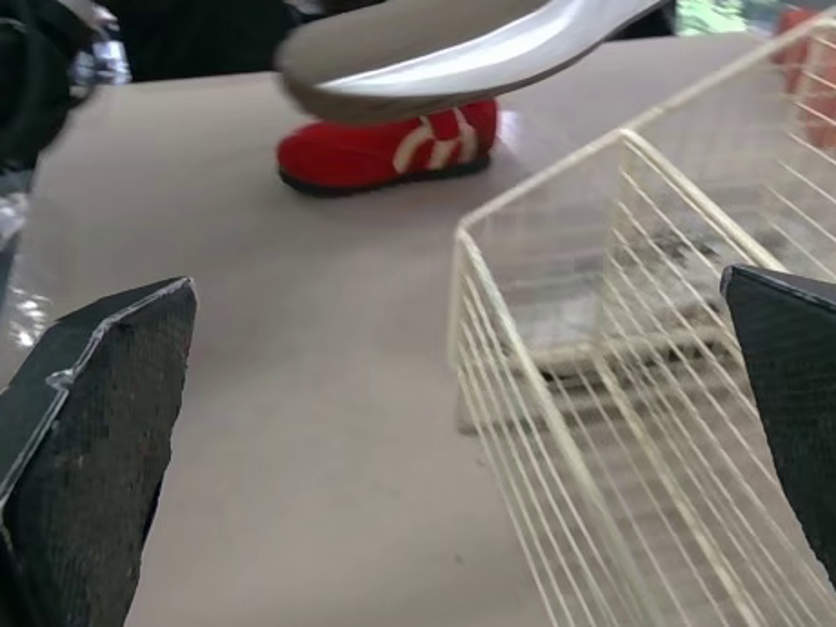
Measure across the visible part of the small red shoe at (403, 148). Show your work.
Real span ≈ 14.4 cm
Opposite edges: (278, 165), (495, 137)
Span in the image = √((495 − 278)² + (165 − 137)²) = 219 px
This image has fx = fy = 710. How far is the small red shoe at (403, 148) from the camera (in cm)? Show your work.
Depth = focal length × real span / span in the image = 710 × 14.4 / 219 = 46.7 cm
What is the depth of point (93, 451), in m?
0.069
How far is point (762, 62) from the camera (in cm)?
23.2
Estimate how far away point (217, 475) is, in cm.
28.9
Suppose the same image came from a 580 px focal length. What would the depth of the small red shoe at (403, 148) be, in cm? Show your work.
Depth = focal length × real span / span in the image = 580 × 14.4 / 219 = 38.1 cm
